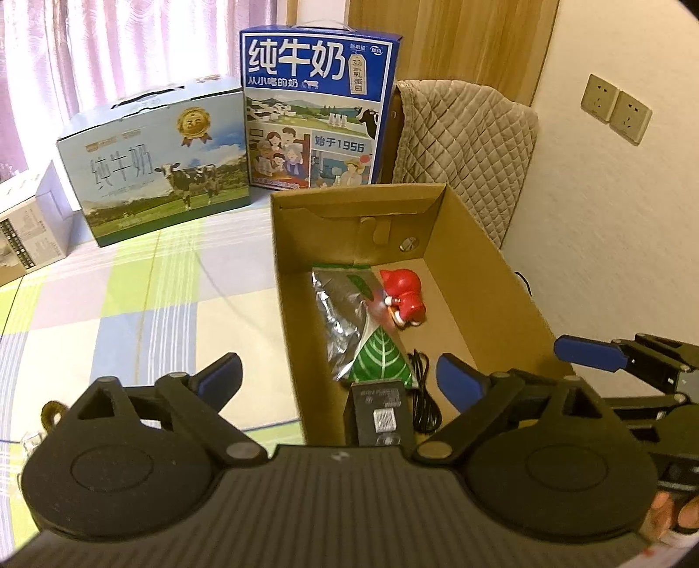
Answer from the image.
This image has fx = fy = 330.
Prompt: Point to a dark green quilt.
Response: I'd need a view that shows the dark green quilt, and this one doesn't.

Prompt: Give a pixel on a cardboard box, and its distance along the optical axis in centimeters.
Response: 476,271, 33.7 centimeters

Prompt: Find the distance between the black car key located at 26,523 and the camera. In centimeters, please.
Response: No black car key in view, so I can't say.

